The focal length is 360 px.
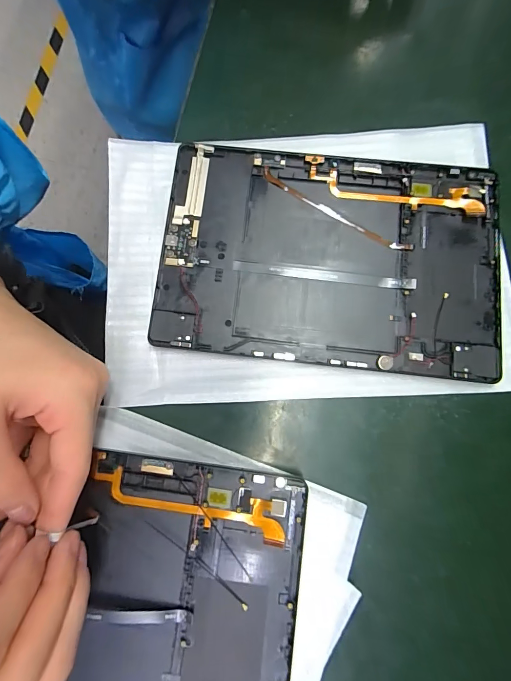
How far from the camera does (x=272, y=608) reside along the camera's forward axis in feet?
0.720

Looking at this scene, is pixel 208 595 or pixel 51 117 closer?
pixel 208 595

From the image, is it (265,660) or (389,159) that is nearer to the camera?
(265,660)

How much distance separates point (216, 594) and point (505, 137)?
865 millimetres

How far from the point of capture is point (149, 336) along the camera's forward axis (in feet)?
0.795

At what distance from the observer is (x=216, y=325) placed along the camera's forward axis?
0.249 m

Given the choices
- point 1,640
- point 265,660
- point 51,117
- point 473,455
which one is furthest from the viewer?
point 51,117

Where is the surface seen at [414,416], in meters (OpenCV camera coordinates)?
(0.106, 0.050, 0.245)

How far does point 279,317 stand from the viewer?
24.9 cm

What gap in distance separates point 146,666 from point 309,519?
0.409 ft

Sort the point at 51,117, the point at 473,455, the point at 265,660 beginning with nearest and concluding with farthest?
the point at 265,660
the point at 473,455
the point at 51,117

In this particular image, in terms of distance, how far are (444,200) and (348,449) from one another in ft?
0.629

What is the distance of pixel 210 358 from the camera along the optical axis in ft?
0.811

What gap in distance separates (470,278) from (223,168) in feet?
0.647

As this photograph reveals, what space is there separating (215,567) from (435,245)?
258mm

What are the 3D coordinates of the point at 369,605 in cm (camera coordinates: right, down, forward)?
(6.9, 16.0, 22.9)

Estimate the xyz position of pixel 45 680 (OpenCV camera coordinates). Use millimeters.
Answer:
(-94, 152, 166)

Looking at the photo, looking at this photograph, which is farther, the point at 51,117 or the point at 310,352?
the point at 51,117

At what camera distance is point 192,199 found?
0.855 ft

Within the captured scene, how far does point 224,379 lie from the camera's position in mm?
243

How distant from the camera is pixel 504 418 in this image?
0.799 ft

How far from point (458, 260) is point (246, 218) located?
6.10 inches

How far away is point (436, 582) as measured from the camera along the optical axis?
23.5cm
